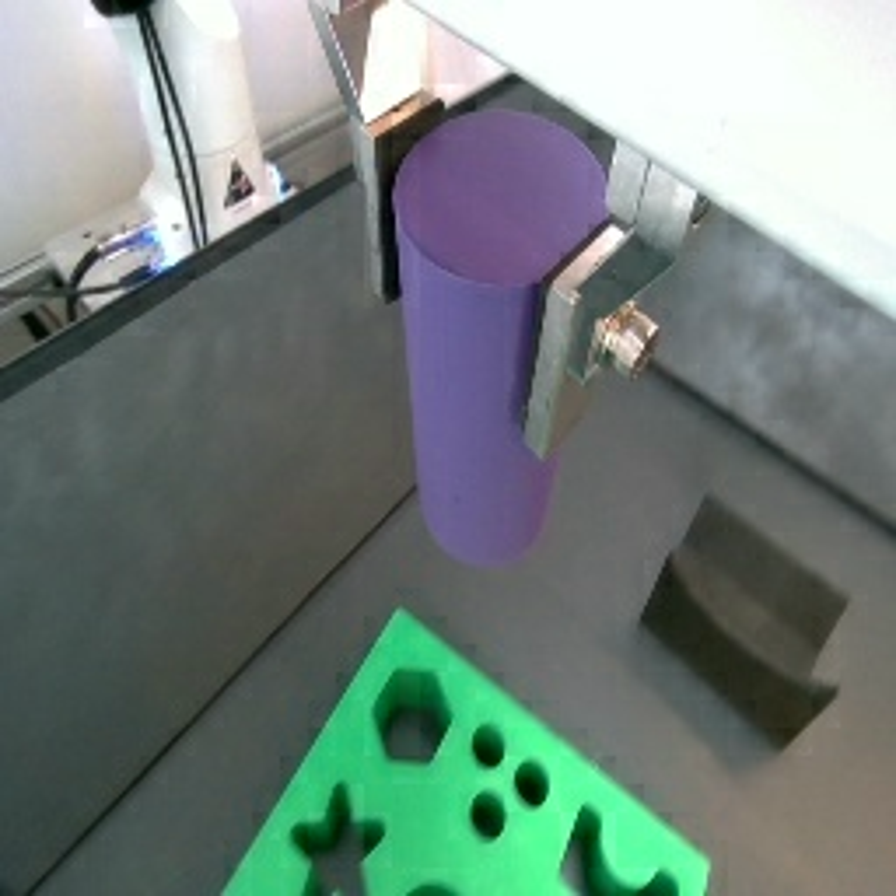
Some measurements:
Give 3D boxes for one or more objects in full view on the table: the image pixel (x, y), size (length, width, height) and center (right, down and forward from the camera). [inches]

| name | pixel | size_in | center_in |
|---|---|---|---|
| dark gray curved block | [729, 603] | [4.6, 4.3, 2.5] | [9.3, 3.6, 17.0] |

